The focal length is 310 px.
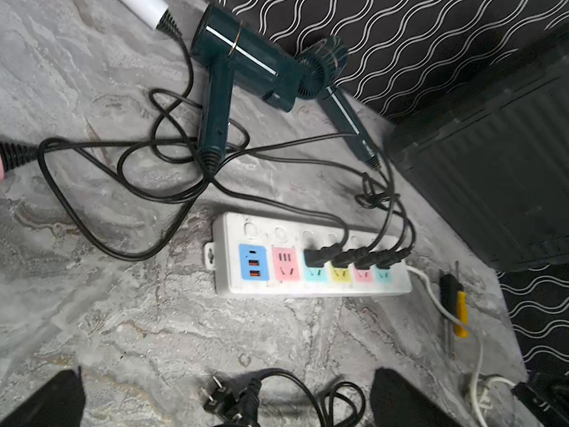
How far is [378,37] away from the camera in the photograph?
0.588 m

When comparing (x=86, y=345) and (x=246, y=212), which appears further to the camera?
(x=246, y=212)

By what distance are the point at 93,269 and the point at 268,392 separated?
0.199 meters

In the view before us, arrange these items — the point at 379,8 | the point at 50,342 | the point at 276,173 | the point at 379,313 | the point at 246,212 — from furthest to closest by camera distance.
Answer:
the point at 379,8 → the point at 379,313 → the point at 276,173 → the point at 246,212 → the point at 50,342

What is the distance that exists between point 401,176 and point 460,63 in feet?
0.739

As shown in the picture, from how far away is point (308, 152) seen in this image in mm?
481

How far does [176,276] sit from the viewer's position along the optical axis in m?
0.280

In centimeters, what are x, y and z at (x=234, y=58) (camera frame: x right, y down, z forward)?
(-6.5, -18.1, 37.8)

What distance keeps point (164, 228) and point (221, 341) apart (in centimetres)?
11.7

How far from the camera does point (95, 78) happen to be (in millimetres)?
291

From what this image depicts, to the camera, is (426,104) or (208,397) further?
(426,104)

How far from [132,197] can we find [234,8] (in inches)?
15.26

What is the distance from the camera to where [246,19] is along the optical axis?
1.723ft

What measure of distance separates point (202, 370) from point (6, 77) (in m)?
0.304

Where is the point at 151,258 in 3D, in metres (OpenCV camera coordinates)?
(-0.125, 0.039, 0.269)

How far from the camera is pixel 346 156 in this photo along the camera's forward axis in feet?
1.778

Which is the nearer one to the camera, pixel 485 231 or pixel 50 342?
pixel 50 342

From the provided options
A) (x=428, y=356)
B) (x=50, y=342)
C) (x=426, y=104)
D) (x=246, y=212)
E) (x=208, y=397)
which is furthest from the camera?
(x=426, y=104)

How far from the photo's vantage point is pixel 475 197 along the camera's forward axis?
2.023 feet

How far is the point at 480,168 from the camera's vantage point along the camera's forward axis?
57.8 centimetres

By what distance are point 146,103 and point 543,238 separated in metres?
0.695

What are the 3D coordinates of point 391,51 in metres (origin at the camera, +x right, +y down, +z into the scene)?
(0.191, -0.280, 0.615)

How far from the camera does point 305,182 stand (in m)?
0.453
